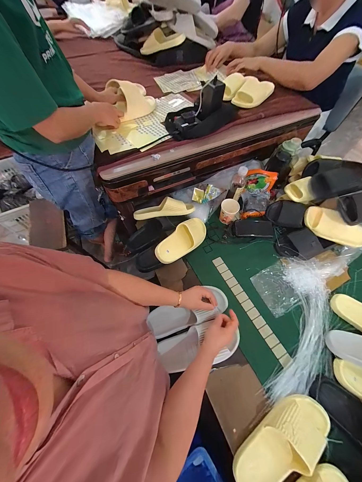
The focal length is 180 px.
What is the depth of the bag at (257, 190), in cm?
76.3
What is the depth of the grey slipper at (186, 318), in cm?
58.2
